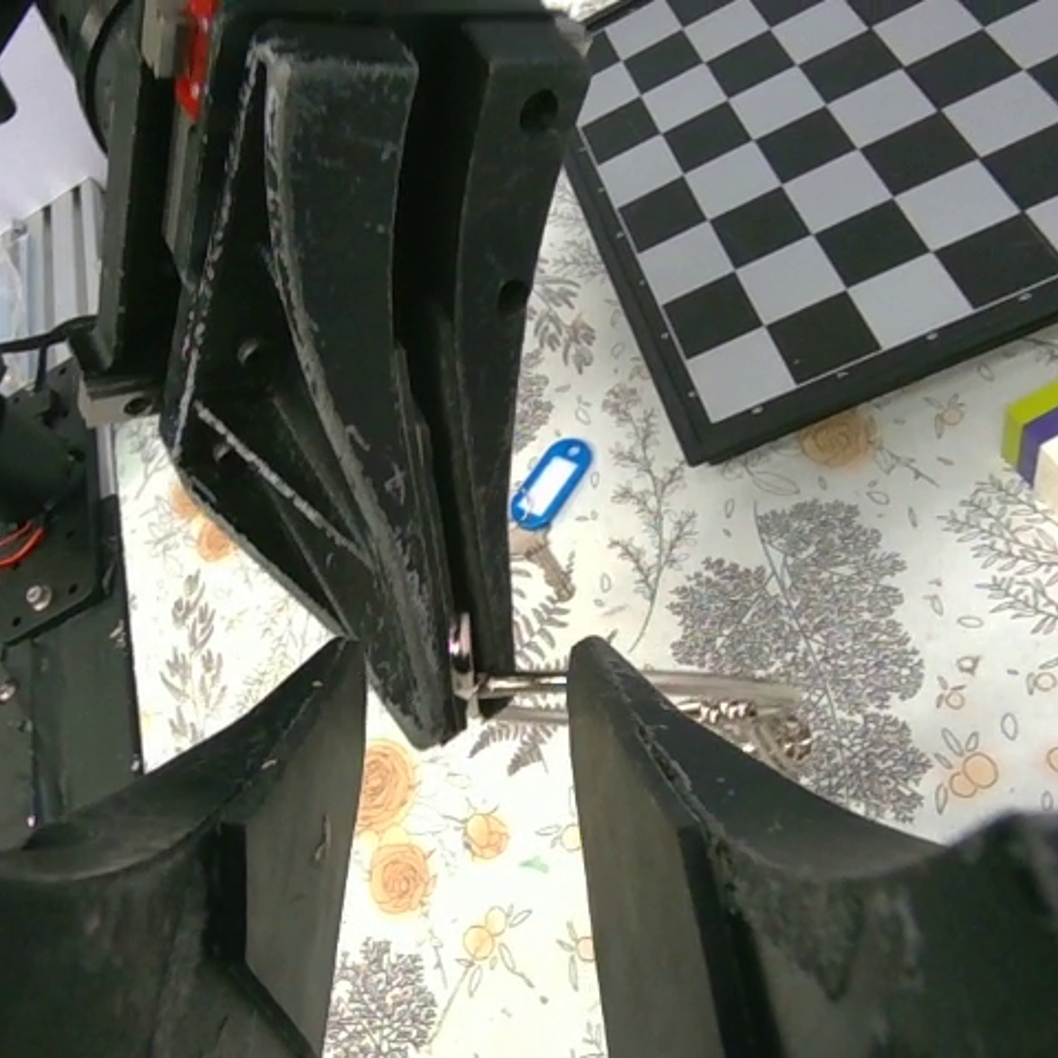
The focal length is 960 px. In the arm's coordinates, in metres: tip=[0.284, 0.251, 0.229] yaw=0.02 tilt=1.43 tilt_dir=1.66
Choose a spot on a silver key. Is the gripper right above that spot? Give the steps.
Silver key: at (534, 552)
Where the gripper would land: (733, 902)
Gap right in the image ≈ -0.066 m
Gap up in the image ≈ 0.151 m
Image right, in the arm's axes = (cos(yaw), sin(yaw)) = (cos(0.02), sin(0.02)) = (1.000, 0.020)
Image up, in the arm's axes = (-sin(yaw), cos(yaw)) = (-0.020, 1.000)
Move = gap right * image right + gap up * image up = -0.066 * (1.000, 0.020) + 0.151 * (-0.020, 1.000) = (-0.069, 0.150) m
Goal = tip + move = (0.284, 0.251) + (-0.069, 0.150) = (0.215, 0.401) m
Length of the move = sqrt((-0.069)^2 + 0.150^2) = 0.165 m
Lined up (within 0.02 m)? 0.165 >= 0.02, so no
